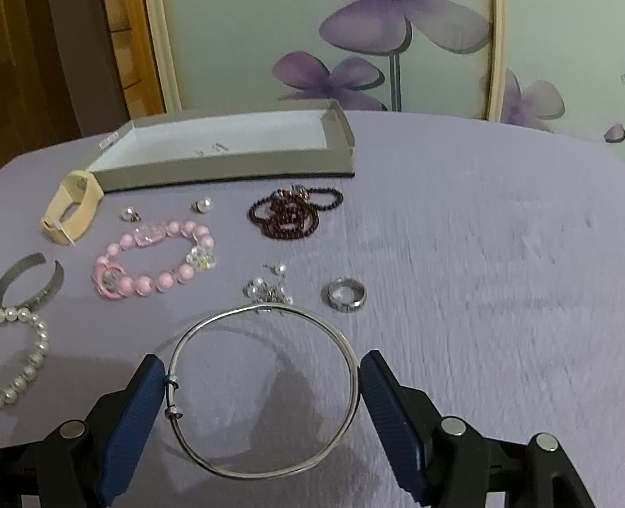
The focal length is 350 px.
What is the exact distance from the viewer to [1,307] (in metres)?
0.175

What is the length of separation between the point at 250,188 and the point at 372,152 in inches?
5.61

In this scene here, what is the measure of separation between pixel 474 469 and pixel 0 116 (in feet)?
5.758

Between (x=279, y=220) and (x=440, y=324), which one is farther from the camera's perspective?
(x=279, y=220)

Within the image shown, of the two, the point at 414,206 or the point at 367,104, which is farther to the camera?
the point at 367,104

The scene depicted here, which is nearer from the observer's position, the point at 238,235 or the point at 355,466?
the point at 355,466

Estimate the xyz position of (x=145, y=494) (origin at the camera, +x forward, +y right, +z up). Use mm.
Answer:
(103, -64, -97)

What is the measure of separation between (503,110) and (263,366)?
97.1 cm

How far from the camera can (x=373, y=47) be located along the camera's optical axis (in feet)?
2.310

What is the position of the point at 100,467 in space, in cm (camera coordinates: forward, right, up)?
(5.3, -4.4, -4.6)

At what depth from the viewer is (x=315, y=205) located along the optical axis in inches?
10.42

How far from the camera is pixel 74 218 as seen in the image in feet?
0.766

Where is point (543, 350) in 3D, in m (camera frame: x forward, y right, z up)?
(0.158, 0.131, -0.051)

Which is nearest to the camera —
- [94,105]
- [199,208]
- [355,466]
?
[355,466]

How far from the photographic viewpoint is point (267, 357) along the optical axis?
161 millimetres

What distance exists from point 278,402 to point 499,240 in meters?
0.197

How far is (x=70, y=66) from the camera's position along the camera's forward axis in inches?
57.93

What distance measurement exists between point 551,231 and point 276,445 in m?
0.271

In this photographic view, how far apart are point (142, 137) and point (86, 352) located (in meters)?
0.372

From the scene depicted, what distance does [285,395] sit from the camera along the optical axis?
145 millimetres

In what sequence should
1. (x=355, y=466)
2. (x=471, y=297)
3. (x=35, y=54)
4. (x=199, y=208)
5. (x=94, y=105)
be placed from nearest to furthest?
(x=355, y=466) < (x=471, y=297) < (x=199, y=208) < (x=35, y=54) < (x=94, y=105)

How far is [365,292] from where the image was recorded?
0.189 meters

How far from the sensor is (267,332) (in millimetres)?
174
